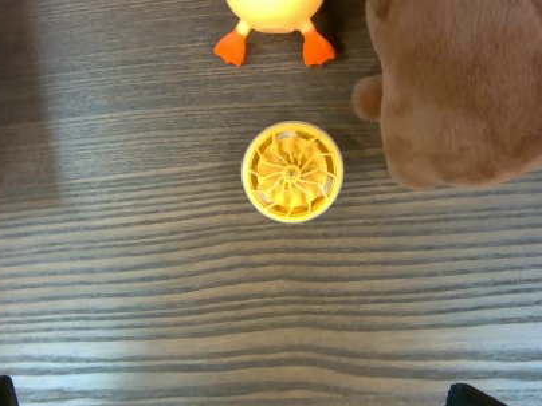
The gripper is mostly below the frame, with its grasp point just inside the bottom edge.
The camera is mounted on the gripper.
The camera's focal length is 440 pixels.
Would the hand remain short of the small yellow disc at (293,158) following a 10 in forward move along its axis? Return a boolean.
False
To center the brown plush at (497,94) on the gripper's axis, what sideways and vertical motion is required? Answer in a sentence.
It needs 3.7 in right and 2.1 in up.
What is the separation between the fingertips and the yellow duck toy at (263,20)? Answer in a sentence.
The yellow duck toy at (263,20) is 6.8 in away.
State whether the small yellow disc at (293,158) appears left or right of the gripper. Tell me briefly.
Right, judging by the image.
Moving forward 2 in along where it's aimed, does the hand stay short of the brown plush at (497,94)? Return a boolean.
True
